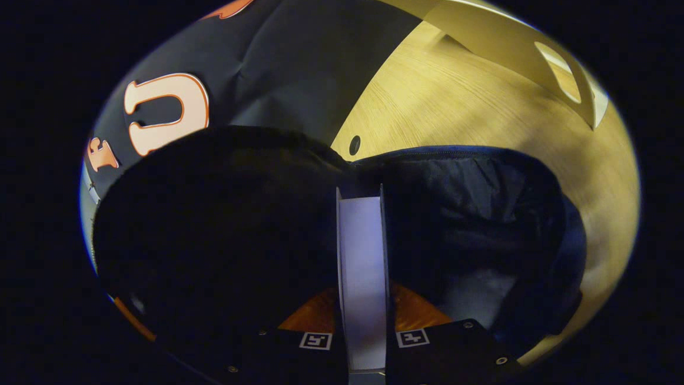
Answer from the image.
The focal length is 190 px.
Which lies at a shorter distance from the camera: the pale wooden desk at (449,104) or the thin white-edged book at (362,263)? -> It's the thin white-edged book.
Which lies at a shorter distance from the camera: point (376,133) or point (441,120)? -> It's point (441,120).
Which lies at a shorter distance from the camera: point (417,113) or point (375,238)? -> It's point (375,238).
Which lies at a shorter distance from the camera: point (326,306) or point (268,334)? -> It's point (268,334).
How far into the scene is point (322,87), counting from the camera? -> 15.6 inches or so.
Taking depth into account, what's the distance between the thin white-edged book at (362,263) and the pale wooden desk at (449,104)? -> About 10.2 inches apart.
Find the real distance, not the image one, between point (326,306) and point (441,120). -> Around 11.1 inches, point to point.
